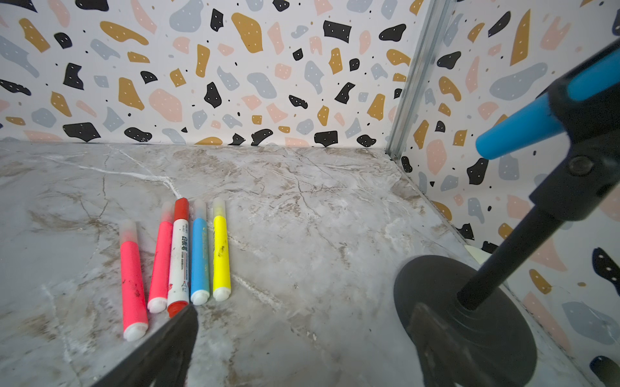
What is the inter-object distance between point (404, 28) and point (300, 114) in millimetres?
245

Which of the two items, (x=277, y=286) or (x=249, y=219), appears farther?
(x=249, y=219)

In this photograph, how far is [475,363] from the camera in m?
0.063

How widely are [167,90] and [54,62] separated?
172mm

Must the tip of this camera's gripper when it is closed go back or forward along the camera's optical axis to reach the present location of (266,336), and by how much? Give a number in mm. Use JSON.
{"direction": "forward", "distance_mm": 87}

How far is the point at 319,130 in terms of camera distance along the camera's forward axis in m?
0.496

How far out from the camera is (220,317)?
7.50 inches

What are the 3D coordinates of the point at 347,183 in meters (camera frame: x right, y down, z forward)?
(0.072, -0.015, 0.374)

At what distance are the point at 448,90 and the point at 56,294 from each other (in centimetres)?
58.0

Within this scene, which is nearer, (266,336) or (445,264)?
(266,336)

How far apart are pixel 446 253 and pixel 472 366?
24.3cm

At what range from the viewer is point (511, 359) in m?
0.172

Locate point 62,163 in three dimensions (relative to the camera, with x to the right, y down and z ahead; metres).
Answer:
(-0.386, -0.042, 0.344)

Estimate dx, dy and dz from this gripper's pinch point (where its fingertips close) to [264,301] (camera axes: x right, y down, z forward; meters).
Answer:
(-0.039, 0.045, 0.109)

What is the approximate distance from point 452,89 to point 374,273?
1.133 feet

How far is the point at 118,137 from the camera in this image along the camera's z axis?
445mm

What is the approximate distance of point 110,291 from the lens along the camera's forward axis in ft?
0.656

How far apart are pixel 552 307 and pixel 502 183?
0.482ft

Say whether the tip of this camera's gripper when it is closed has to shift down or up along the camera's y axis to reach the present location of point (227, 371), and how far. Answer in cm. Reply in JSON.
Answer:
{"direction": "down", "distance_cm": 7.4}

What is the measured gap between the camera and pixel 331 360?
173 mm

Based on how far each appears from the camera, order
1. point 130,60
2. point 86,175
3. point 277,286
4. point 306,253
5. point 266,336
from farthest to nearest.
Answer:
point 130,60
point 86,175
point 306,253
point 277,286
point 266,336

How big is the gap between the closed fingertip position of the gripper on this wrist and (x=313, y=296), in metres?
0.126

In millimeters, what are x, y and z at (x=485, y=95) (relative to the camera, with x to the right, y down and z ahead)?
(272, -136, 327)

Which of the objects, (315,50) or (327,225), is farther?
(315,50)

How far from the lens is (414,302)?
0.203 meters

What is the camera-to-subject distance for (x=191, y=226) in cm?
26.6

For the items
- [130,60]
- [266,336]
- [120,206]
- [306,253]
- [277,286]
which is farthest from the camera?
[130,60]
